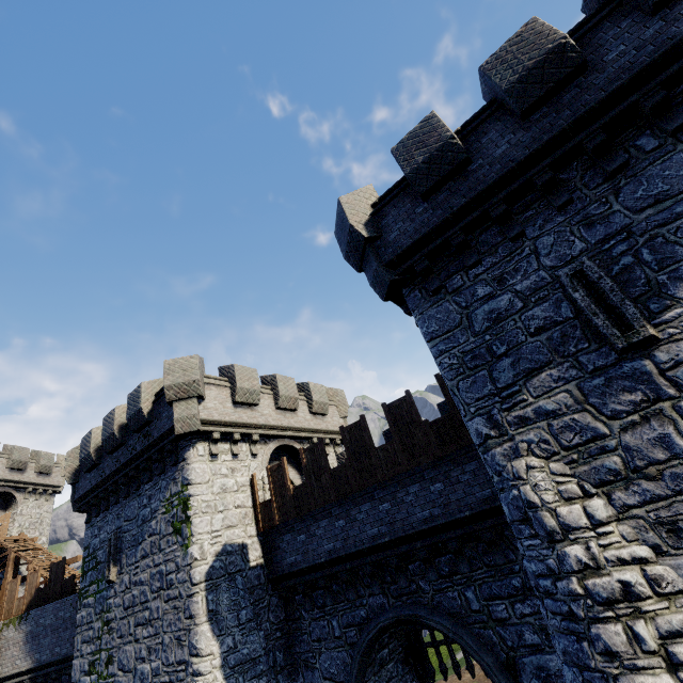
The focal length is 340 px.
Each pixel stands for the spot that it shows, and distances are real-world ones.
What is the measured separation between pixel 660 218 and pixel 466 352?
4006 mm

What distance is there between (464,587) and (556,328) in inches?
293

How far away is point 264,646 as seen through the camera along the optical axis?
11.3m

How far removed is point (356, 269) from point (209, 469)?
954 cm

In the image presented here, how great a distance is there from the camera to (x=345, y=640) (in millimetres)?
10875

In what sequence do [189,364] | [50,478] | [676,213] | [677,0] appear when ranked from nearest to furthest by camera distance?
1. [676,213]
2. [677,0]
3. [189,364]
4. [50,478]

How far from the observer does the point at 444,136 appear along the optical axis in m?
8.08

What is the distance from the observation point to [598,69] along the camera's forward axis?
22.3 ft

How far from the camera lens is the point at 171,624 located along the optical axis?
11.2m

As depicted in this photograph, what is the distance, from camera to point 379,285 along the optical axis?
361 inches

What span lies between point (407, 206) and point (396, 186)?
2.93ft

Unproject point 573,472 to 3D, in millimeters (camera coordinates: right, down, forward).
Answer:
(3961, 2231, 5828)

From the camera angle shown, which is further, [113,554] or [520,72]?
[113,554]

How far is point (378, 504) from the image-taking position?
426 inches

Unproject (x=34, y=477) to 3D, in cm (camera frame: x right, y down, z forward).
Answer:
(-2736, 1213, 3045)

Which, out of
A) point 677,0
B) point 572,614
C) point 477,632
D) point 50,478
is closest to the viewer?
point 572,614

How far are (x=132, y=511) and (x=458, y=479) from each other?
13611 millimetres

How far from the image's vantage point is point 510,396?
22.1ft

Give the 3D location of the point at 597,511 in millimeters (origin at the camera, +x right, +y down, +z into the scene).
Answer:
(4055, 2701, 5418)

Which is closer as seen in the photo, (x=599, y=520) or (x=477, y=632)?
(x=599, y=520)

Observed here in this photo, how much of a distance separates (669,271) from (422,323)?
449cm

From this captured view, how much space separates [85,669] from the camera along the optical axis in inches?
540

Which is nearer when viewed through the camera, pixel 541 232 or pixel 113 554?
pixel 541 232
